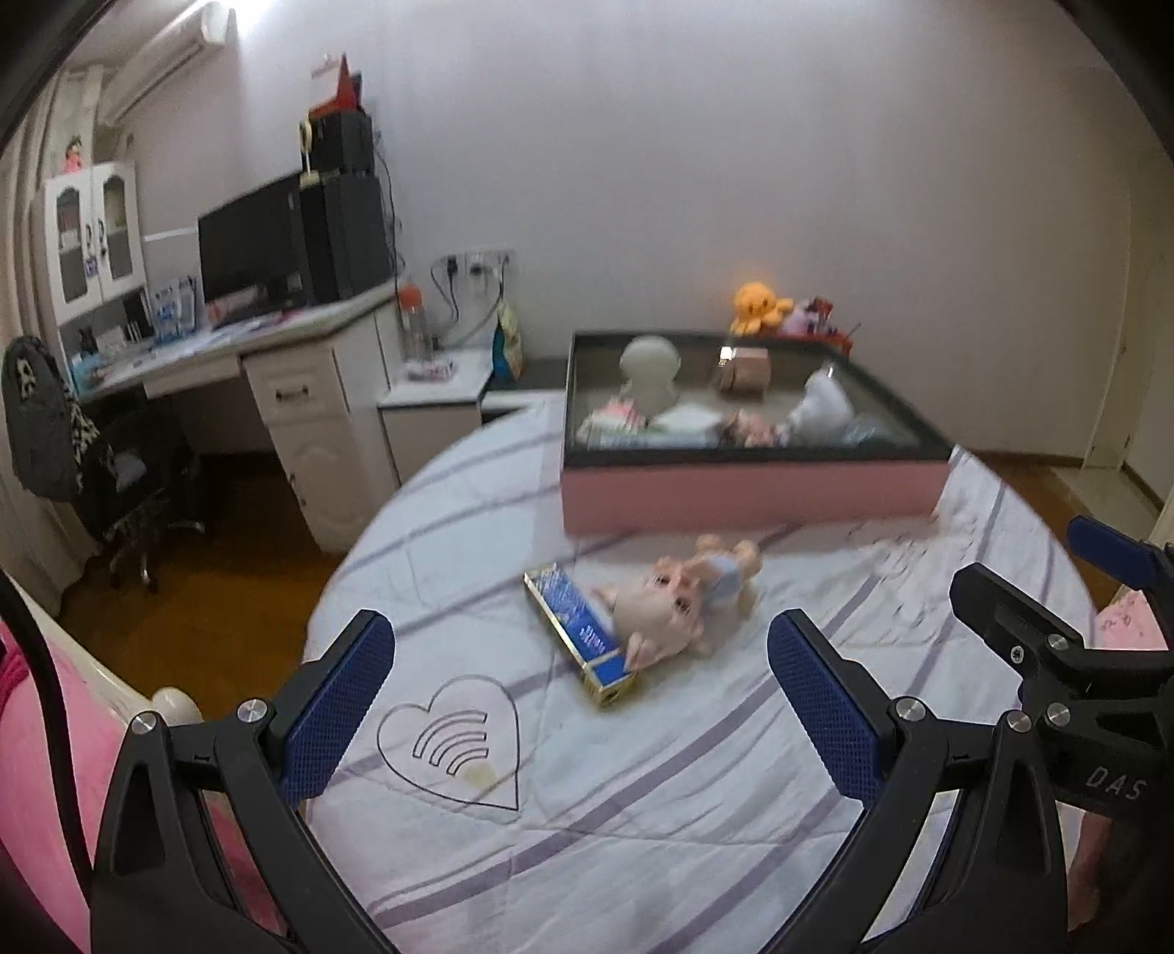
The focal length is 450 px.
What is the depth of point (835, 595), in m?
0.210
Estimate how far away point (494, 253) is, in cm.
123.7
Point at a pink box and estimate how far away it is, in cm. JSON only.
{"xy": [613, 488], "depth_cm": 24.8}
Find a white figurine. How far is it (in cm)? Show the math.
Position in the image: (650, 362)
Opposite edges: (625, 376), (675, 376)
Size in pixels = 675 - 625 = 50 px
Actual size ≈ 4.0 cm
Distance = focal length · actual size / size in pixels = 450 · 4.0 / 50 = 36.0 cm
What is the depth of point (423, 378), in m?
1.212
